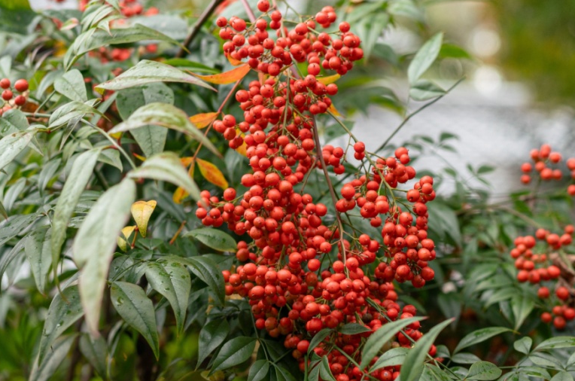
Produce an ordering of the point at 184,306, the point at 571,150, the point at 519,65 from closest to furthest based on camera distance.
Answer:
the point at 184,306, the point at 571,150, the point at 519,65

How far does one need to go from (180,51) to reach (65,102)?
0.62ft

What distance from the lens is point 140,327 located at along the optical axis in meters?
0.56

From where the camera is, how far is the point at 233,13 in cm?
84

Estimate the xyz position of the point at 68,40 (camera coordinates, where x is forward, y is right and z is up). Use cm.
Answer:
(85, -23, 15)

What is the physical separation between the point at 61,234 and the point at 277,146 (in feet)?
0.64

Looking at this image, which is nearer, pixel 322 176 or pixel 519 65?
pixel 322 176

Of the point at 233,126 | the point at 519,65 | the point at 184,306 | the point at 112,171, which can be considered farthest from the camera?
the point at 519,65

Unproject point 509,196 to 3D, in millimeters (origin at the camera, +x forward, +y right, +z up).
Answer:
(889, 245, -7)

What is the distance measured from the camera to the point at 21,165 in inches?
30.0

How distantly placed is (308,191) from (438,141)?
0.28m

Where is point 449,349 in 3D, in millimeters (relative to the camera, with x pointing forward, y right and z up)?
(778, 158, -155)

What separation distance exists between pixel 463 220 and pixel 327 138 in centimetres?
18

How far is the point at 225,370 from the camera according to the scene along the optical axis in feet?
2.19

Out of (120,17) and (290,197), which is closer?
(290,197)

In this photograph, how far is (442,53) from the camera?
0.96 meters

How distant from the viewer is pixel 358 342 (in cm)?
64

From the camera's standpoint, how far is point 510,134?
15.6 feet

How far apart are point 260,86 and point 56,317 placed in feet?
0.76

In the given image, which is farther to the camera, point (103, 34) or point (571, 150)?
point (571, 150)

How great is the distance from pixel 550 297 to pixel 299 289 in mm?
298

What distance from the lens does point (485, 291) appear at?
78 cm

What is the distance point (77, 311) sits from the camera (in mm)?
587
